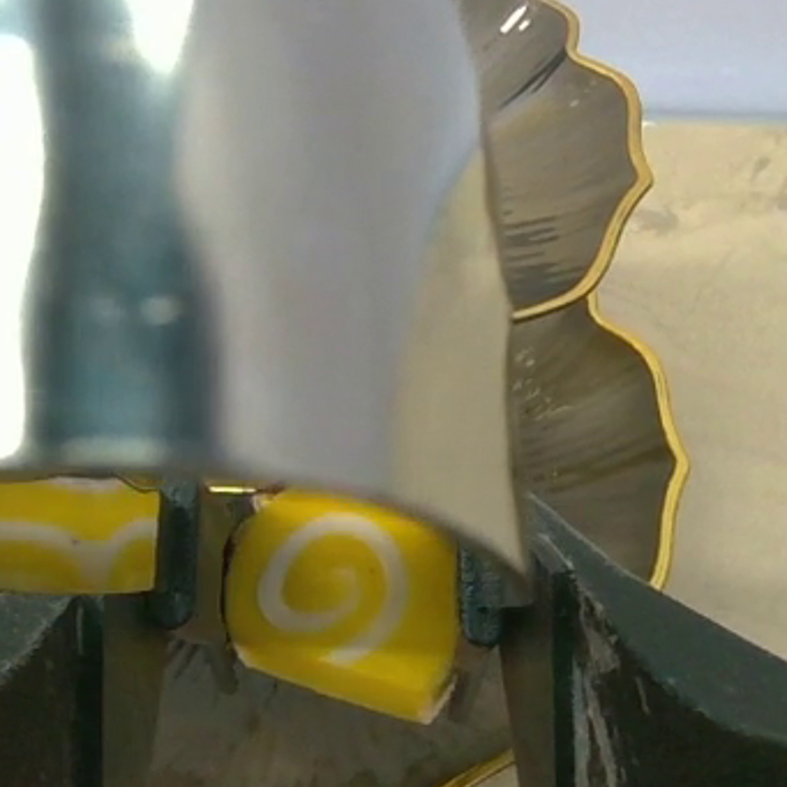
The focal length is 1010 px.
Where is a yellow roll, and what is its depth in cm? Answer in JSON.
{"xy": [342, 617], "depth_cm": 12.8}
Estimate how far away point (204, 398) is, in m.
0.081
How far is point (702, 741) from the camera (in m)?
0.068
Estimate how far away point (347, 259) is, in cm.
9.2
